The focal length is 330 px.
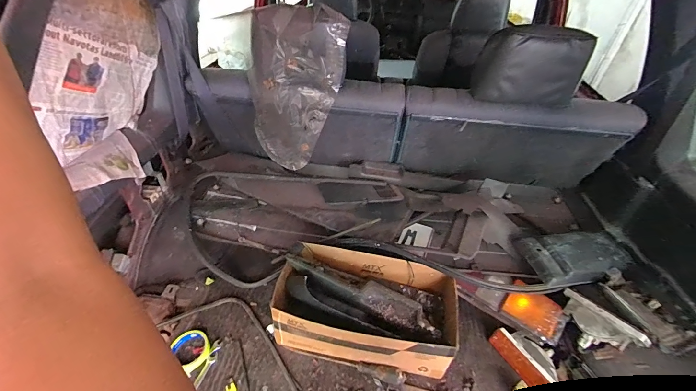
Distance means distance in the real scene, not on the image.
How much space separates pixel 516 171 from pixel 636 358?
2.049 ft

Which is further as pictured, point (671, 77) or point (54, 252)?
point (671, 77)

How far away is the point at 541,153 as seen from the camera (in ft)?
3.435

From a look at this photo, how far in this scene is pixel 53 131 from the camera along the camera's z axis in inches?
25.98

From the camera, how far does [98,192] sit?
751 millimetres

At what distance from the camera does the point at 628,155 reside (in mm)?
870

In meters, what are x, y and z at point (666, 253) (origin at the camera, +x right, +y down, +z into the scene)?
(0.786, 0.143, 0.803)

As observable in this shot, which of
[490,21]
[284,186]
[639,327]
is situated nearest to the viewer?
[639,327]

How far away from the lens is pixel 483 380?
0.755m

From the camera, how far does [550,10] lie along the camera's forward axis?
1399 millimetres

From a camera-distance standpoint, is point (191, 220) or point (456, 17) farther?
point (456, 17)

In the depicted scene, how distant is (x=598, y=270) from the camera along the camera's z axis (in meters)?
0.797

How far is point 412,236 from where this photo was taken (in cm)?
97.7

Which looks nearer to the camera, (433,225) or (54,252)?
(54,252)

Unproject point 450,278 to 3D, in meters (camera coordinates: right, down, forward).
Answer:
(0.258, 0.208, 0.819)

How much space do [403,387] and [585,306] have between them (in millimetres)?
471

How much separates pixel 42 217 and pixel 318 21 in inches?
29.64

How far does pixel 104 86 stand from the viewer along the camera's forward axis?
718 mm

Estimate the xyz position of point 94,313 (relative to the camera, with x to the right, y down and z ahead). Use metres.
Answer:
(-0.126, 0.059, 0.162)

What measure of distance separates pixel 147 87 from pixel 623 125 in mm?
1248

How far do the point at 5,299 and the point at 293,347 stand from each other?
0.719 m

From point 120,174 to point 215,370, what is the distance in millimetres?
518

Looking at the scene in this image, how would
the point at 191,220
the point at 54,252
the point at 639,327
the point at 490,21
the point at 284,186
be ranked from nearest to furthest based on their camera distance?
the point at 54,252 < the point at 639,327 < the point at 191,220 < the point at 284,186 < the point at 490,21
